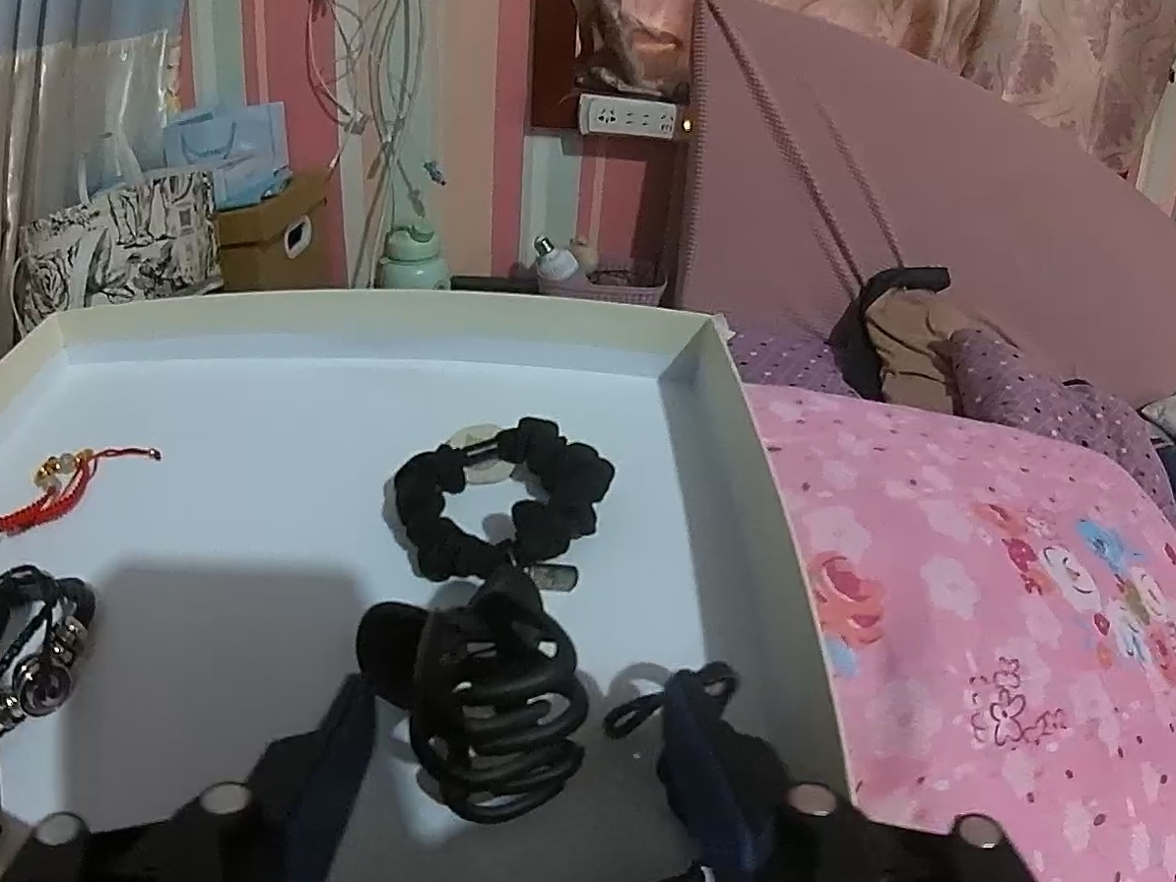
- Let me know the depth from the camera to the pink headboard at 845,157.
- 690 millimetres
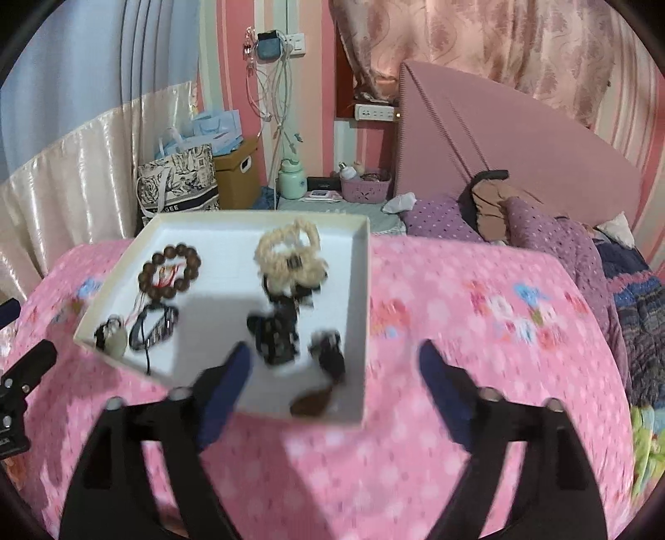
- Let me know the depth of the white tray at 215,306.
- 259 millimetres
